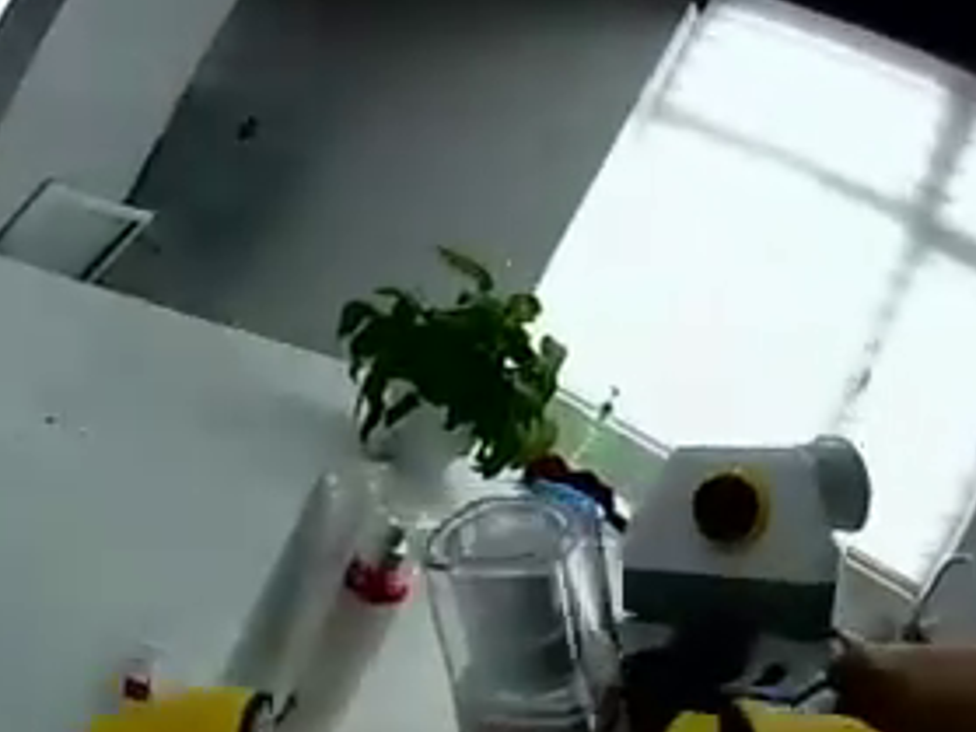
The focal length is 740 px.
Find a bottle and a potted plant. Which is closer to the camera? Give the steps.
Bottle: pixel (536, 712), depth ≈ 12.0 cm
Potted plant: pixel (456, 373), depth ≈ 110.1 cm
Compare the depths: 12.0 < 110.1
Closer to the camera: bottle
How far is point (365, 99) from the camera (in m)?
3.212
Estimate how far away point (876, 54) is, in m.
2.411
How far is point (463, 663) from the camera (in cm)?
12.3
